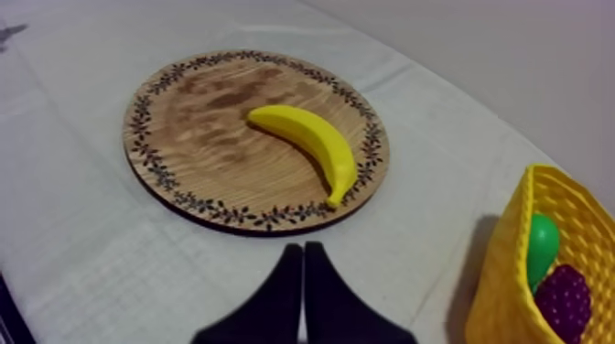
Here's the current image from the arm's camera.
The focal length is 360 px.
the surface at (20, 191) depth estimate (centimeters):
25
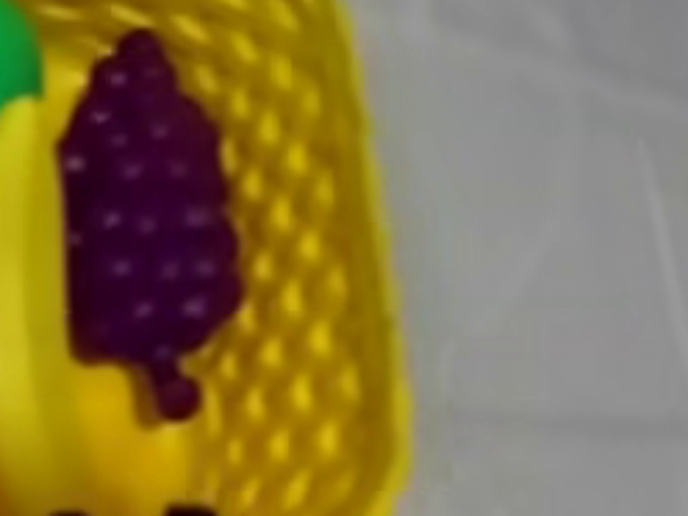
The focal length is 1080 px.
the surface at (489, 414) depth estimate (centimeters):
41
